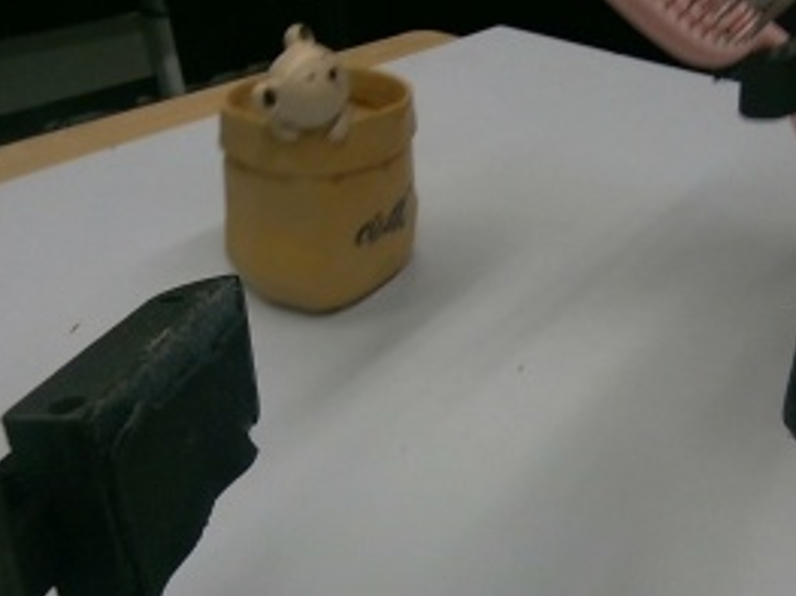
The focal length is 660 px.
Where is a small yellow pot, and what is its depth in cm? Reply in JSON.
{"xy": [319, 195], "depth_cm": 24.0}
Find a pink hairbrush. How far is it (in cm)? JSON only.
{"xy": [703, 13], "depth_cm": 20.4}
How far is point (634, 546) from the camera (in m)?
0.192
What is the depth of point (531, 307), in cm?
28.3
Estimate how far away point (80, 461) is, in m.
0.064
